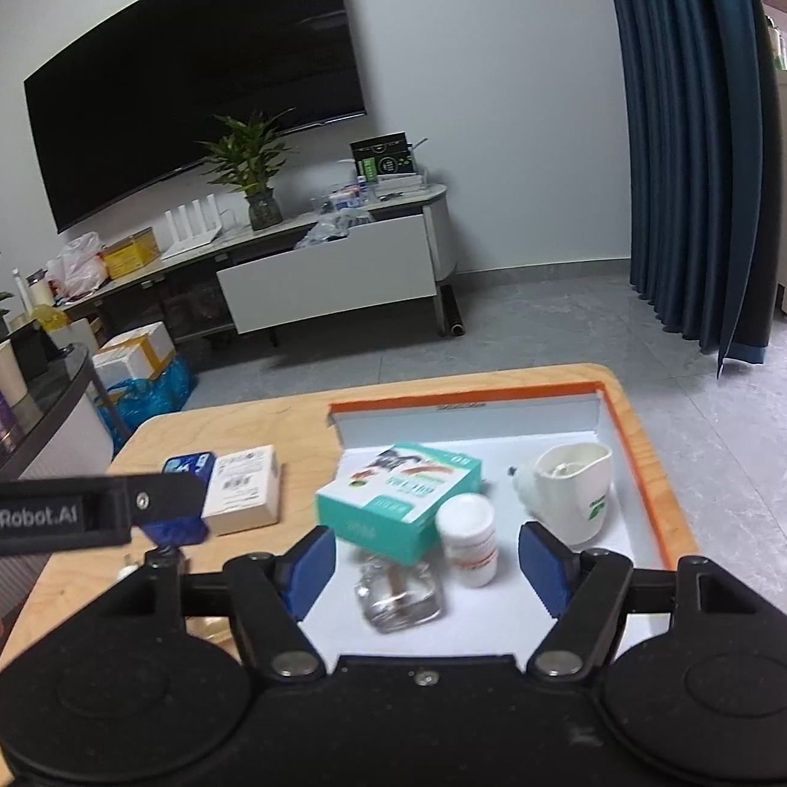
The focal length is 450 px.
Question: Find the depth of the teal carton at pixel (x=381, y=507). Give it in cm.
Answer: 25.5 cm.

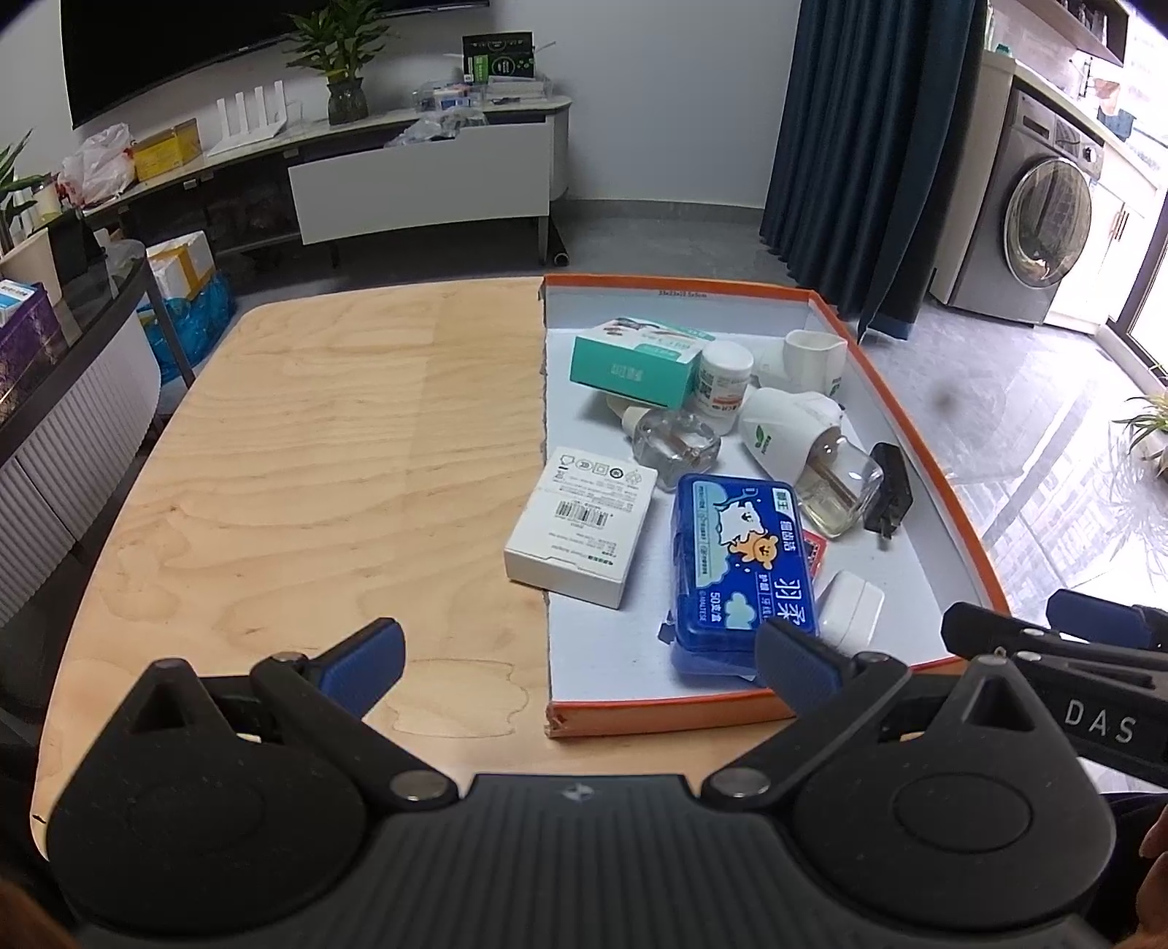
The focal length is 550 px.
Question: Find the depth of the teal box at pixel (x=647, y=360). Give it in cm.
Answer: 30.6 cm.

